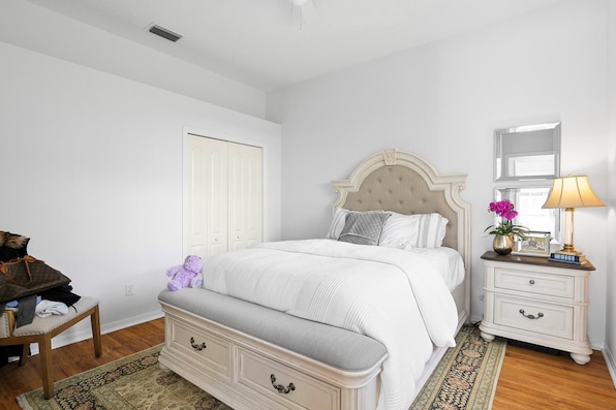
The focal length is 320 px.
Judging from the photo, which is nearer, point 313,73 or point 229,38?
point 229,38

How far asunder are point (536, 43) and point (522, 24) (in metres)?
0.23

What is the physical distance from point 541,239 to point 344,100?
250 centimetres

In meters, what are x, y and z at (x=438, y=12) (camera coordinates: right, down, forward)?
(1.12, -1.65, 2.75)

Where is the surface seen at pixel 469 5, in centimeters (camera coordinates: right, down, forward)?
(134, -165, 265)

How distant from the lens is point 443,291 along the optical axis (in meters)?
2.02

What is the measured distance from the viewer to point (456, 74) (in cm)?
311

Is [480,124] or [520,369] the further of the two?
[480,124]

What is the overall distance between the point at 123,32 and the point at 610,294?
15.3ft

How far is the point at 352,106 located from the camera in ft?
12.6

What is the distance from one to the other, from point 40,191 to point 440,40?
3781 mm

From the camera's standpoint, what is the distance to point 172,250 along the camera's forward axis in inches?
131

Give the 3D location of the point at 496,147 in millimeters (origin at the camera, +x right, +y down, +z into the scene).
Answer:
(1700, -523, 2890)

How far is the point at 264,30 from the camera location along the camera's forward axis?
304 centimetres

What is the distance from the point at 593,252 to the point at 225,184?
11.5 ft

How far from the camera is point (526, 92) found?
275cm

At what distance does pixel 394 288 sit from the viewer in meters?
1.69

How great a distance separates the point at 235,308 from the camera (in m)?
1.80

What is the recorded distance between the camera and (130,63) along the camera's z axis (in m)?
3.30

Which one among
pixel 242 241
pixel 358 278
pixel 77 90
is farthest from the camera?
pixel 242 241

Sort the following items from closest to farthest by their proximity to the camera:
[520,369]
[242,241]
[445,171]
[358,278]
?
[358,278] → [520,369] → [445,171] → [242,241]

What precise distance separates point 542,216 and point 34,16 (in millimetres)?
4557

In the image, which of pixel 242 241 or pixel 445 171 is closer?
pixel 445 171
